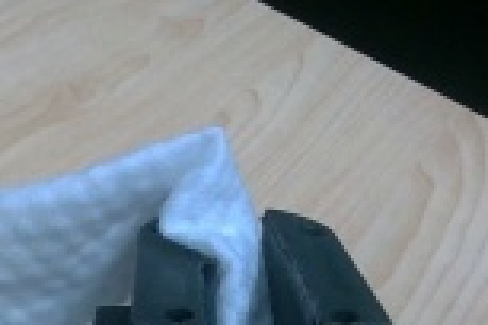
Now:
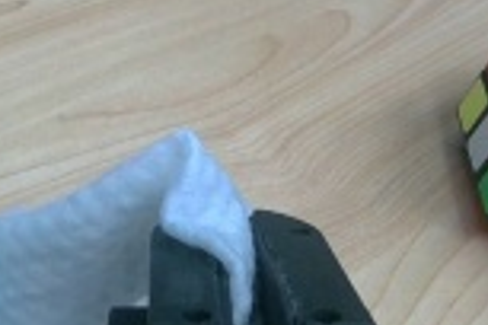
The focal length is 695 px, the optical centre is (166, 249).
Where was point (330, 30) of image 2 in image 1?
hidden
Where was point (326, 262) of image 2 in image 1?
on the gripper
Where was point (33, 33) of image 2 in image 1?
out of view
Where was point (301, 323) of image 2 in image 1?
on the gripper
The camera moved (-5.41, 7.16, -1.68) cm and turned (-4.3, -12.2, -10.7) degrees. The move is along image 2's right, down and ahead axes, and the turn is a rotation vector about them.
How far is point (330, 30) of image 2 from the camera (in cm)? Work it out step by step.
Match in image 1: hidden, so can't triangulate
Depth by eye ≈ 27.8 cm
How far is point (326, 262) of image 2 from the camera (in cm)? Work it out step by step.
Match in image 1: it moves with the camera, so can't triangulate
Depth by eye ≈ 9.3 cm
